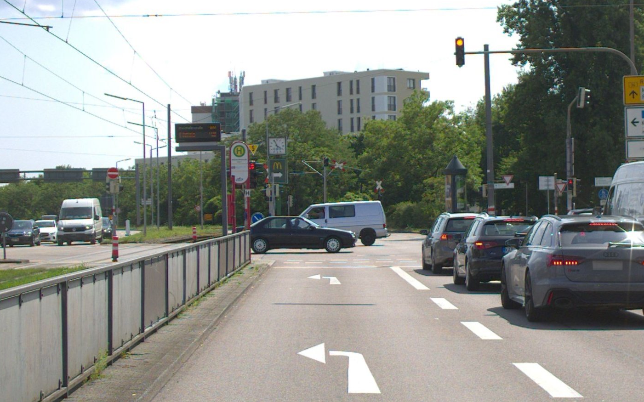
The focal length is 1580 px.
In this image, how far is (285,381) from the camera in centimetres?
1378

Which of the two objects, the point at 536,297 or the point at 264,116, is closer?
the point at 536,297

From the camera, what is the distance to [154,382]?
1277 centimetres

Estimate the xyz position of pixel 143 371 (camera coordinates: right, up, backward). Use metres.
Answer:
(-1.54, -1.46, -13.60)

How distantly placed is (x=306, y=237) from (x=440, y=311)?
34.5 m

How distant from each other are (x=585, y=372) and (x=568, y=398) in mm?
1974

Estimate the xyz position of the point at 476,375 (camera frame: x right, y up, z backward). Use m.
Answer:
(1.42, -1.59, -14.37)

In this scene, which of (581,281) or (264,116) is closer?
(581,281)

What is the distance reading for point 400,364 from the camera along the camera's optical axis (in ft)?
50.3

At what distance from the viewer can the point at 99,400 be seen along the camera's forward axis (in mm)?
11565

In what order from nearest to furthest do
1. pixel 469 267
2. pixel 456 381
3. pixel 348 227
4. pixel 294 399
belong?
pixel 294 399
pixel 456 381
pixel 469 267
pixel 348 227

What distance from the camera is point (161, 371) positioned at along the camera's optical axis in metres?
13.7

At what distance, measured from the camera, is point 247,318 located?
21.1m

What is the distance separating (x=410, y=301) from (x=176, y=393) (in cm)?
1263

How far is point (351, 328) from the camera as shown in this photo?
19.7 metres

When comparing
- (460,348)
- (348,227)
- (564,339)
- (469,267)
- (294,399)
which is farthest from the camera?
(348,227)

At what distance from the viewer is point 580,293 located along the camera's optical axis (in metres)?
20.8

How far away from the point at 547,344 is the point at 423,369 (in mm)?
3017

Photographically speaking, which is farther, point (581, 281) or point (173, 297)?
point (581, 281)

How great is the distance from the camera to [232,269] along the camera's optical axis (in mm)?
29871

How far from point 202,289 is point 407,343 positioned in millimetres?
6172

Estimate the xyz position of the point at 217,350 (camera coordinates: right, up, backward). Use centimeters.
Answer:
(-110, -157, -1660)

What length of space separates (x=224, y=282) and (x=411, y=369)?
43.7 feet
